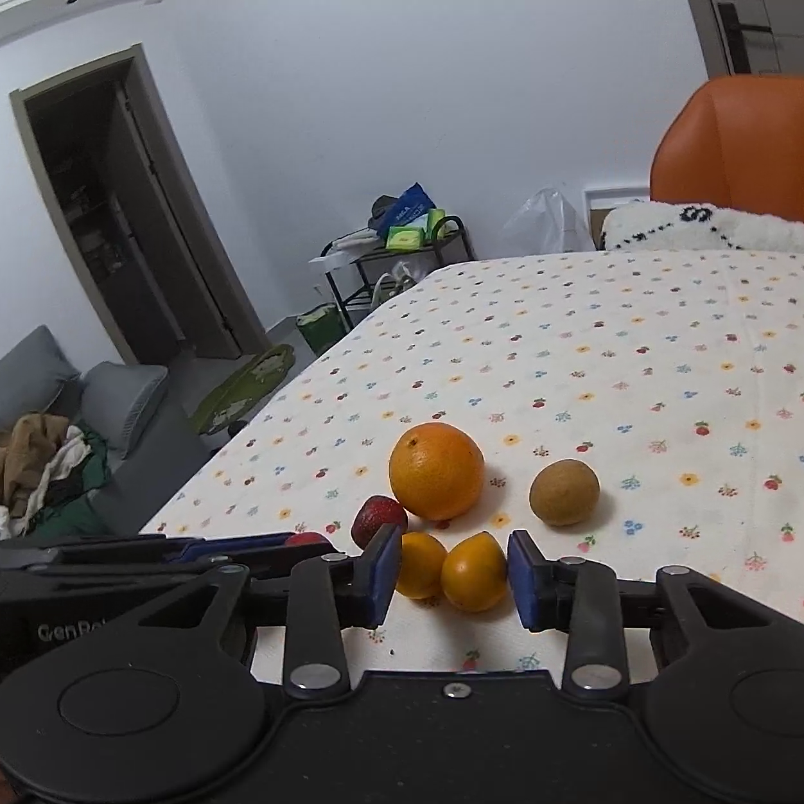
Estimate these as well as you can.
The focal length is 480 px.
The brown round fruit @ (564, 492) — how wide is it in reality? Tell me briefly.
Around 0.027 m, I'd say.
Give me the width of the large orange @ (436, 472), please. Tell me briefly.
Close to 0.041 m.
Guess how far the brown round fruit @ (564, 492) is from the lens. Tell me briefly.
That's 0.175 m.
